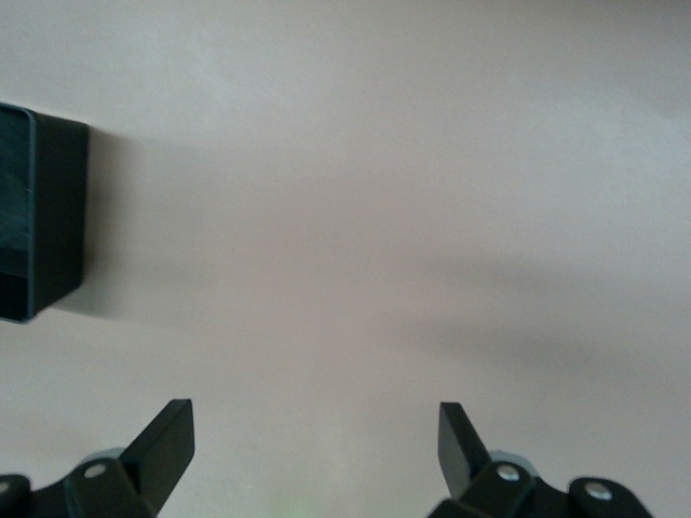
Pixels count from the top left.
**Question:** What distance separates point [221, 419] from the camera? Roughly is fine.
**Answer:** It's about 60 cm away.

**Question:** What distance separates point [139, 189] from the camera? Roughly is fine.
**Answer:** It's about 53 cm away.

**Question:** What distance separates point [471, 201] from the camera? Roughly is fine.
**Answer:** It's about 51 cm away.

**Question:** What distance separates point [383, 145] from the camera? Roughly is fine.
**Answer:** It's about 50 cm away.

**Question:** What distance separates point [21, 165] from the camera? Roughly is fine.
**Answer:** It's about 52 cm away.

**Question:** What distance separates point [468, 283] from the camera? Roughly is fine.
**Answer:** It's about 54 cm away.

**Question:** Let me know whether point [629, 68] is farther from the camera than 89 cm.
**Answer:** no

